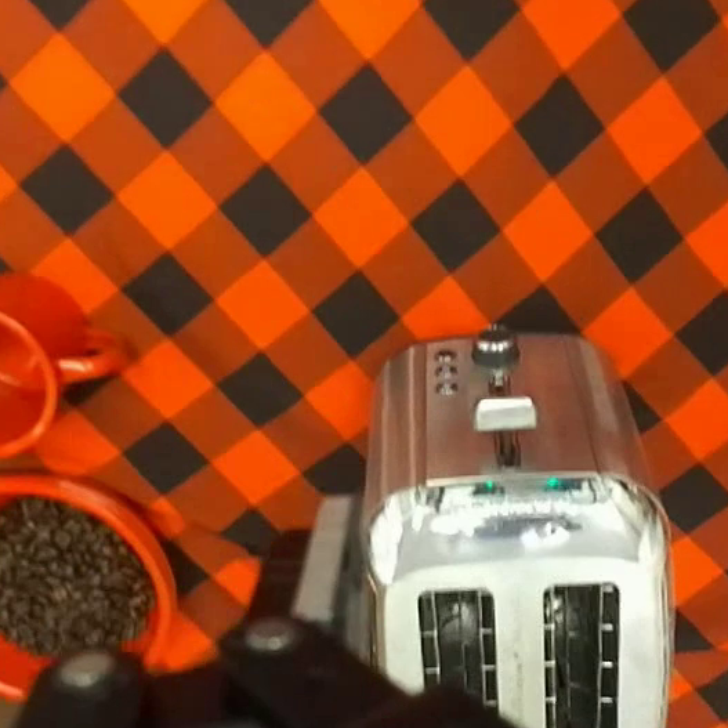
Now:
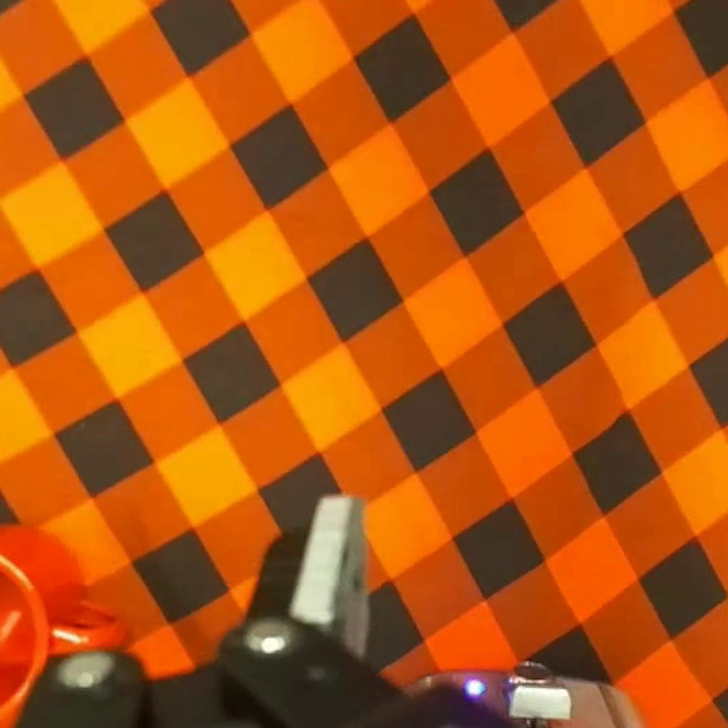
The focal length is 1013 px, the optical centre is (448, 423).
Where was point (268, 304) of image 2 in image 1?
[185, 23]
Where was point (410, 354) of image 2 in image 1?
[331, 52]
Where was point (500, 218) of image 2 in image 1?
out of view
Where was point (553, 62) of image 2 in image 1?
out of view
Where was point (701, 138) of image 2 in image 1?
out of view
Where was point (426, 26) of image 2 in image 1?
out of view
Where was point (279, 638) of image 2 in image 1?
on the gripper
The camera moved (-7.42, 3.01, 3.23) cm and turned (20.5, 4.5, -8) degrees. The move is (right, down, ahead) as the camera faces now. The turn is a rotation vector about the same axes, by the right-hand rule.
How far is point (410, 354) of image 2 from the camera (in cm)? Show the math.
Same point in image 1: (331, 52)
Lens distortion: small
With the camera's turn undone = (331, 52) rotated by (-20.5, -4.5, 8) degrees = (285, 410)
Disparity in x = 285 - 410 = -125 px
Pixels from centre = 285 - 448 = -163 px
Depth = (focal length × move right - pixels from centre × move ahead) / disparity = (1013 × (-7.42) - (-163) × 3.23) / (-125) = (-7516.46 - (-526.49)) / (-125) = -6989.97 / (-125) = 55.9 cm
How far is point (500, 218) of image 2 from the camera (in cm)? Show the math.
Same point in image 1: out of view, so can't triangulate
Estimated depth ≈ 55.0 cm
